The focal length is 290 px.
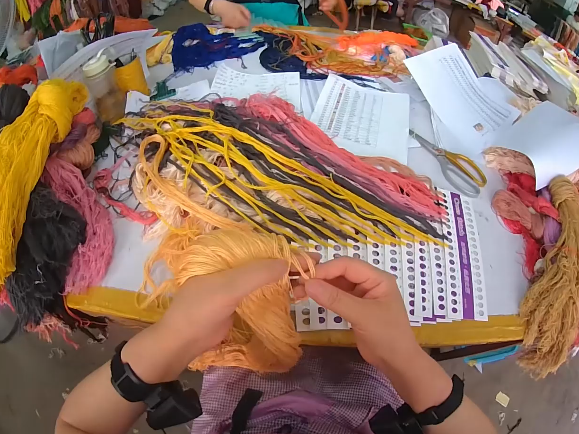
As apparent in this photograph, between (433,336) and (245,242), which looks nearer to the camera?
(245,242)

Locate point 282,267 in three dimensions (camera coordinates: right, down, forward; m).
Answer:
(-0.006, 0.043, 0.249)

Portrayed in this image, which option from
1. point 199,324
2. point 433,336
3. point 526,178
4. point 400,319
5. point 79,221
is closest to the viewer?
point 199,324

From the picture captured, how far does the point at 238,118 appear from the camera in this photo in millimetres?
518

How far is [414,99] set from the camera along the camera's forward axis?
64.7 cm

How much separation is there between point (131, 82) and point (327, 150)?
47.9 centimetres

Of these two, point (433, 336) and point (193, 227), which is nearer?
point (433, 336)

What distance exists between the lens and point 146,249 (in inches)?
16.28

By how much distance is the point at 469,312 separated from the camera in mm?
367

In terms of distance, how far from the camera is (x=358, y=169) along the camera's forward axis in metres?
0.478

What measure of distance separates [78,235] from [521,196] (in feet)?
2.727

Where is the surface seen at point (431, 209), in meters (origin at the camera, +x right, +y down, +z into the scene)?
(0.237, -0.015, 0.449)

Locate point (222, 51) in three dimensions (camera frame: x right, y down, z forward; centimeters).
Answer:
(-19.0, -47.3, 71.7)

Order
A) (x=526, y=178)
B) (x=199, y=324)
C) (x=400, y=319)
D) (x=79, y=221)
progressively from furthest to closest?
1. (x=526, y=178)
2. (x=79, y=221)
3. (x=400, y=319)
4. (x=199, y=324)

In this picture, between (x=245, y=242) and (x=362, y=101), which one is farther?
(x=362, y=101)

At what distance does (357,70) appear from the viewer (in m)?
0.680

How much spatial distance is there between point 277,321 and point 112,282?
288 millimetres

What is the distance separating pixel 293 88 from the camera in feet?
2.076

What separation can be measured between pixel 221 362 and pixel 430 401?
36.9 cm

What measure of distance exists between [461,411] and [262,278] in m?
0.261

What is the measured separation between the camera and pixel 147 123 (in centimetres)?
53.7

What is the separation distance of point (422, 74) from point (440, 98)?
7.3cm

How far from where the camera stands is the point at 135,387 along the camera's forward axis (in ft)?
0.695
